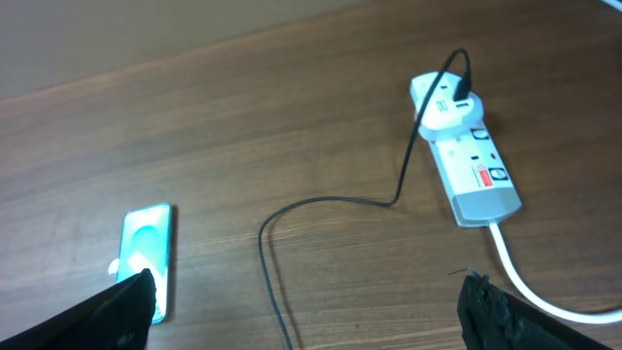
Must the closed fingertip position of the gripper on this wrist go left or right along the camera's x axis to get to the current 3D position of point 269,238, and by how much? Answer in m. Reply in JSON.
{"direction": "left", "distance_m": 0.046}

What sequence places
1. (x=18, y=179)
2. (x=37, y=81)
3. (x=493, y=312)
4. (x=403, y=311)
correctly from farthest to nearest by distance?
(x=37, y=81) → (x=18, y=179) → (x=403, y=311) → (x=493, y=312)

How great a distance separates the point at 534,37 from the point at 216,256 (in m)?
0.541

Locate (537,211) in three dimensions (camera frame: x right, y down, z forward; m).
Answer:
(0.251, 0.041, 0.341)

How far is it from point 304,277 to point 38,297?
1.134ft

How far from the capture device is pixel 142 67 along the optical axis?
1.925ft

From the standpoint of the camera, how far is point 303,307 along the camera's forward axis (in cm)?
33.7

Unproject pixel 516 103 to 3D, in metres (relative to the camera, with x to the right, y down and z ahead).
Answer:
(0.274, -0.093, 0.411)

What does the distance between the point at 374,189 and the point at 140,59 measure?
50.2cm

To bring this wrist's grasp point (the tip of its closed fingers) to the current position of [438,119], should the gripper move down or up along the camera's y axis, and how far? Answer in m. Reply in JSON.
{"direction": "up", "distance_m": 0.097}

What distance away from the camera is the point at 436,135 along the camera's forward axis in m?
0.364

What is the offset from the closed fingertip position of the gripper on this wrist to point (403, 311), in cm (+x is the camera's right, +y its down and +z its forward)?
(9.8, 10.4, 22.3)

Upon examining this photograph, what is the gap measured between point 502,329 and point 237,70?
534 mm

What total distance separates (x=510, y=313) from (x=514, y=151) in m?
0.373

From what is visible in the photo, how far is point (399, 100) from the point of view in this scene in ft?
1.460

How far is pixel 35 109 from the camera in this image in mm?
586

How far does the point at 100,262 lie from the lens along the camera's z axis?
0.407 m

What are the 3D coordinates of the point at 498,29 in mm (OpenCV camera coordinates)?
(291, -221, 477)

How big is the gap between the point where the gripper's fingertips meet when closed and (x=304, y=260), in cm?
27.4

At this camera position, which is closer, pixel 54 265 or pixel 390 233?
pixel 390 233

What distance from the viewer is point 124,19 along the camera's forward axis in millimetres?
519

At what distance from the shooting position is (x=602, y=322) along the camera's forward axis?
11.16 inches

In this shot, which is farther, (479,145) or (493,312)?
(479,145)

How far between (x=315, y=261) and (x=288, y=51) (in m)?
0.358

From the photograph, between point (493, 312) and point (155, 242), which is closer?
point (493, 312)

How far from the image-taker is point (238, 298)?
35.4 cm

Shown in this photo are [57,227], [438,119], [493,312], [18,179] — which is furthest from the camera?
[18,179]
